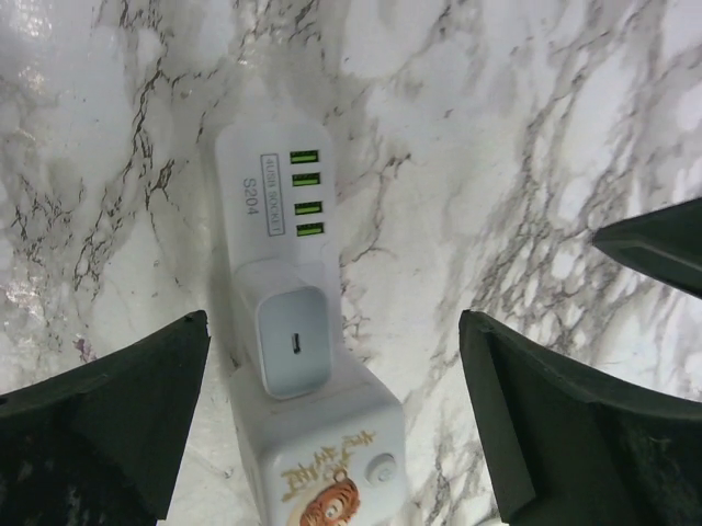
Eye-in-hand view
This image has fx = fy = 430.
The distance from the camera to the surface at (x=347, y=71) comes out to 20.9 cm.
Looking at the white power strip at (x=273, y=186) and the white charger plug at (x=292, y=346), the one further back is the white power strip.
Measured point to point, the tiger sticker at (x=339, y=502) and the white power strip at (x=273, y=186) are 14.1 cm apart.
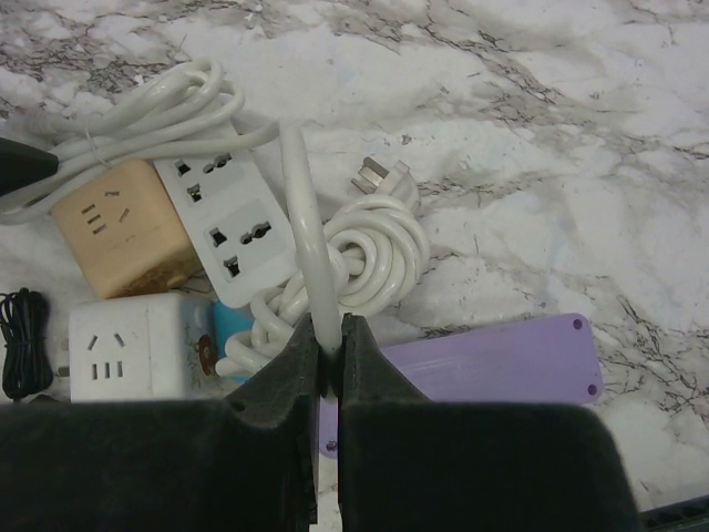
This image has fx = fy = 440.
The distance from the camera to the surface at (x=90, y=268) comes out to 22.0 cm.
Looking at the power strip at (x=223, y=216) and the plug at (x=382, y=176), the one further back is the plug.
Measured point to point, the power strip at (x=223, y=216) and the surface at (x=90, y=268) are 7.3 cm apart.
